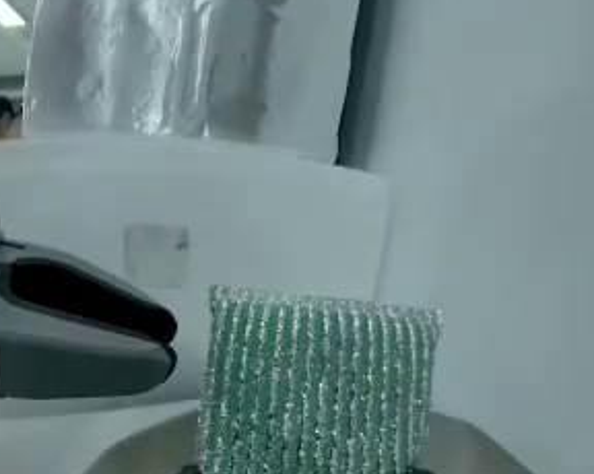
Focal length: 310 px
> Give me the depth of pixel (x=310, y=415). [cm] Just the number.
8.4
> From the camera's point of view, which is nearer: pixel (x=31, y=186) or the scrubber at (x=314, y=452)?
scrubber at (x=314, y=452)
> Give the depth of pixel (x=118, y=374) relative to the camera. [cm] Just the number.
11.6
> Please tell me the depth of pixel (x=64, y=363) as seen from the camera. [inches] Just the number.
3.9
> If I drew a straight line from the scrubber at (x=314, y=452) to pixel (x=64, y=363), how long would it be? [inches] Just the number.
4.1
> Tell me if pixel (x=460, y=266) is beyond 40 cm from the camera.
no
